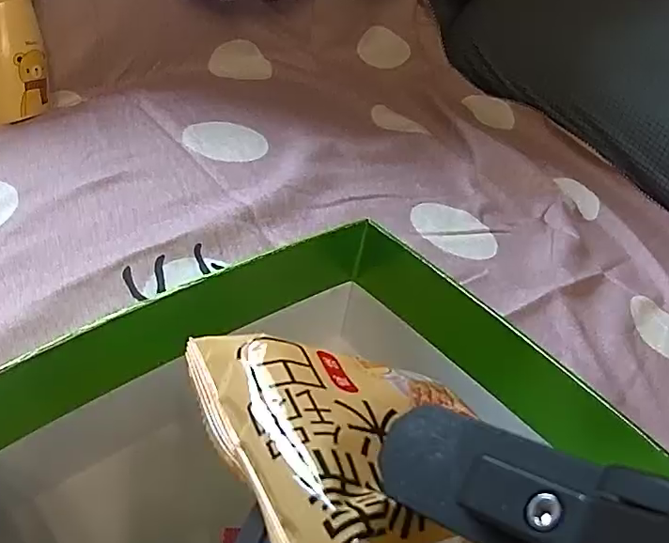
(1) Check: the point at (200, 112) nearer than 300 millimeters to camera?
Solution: no
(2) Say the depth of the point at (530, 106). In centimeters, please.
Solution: roughly 66.7 centimeters
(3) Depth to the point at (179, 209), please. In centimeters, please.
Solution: roughly 35.4 centimeters
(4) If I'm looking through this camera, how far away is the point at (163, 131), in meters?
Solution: roughly 0.432 meters
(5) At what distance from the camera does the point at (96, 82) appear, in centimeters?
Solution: roughly 49.9 centimeters
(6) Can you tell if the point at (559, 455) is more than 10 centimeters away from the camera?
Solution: no
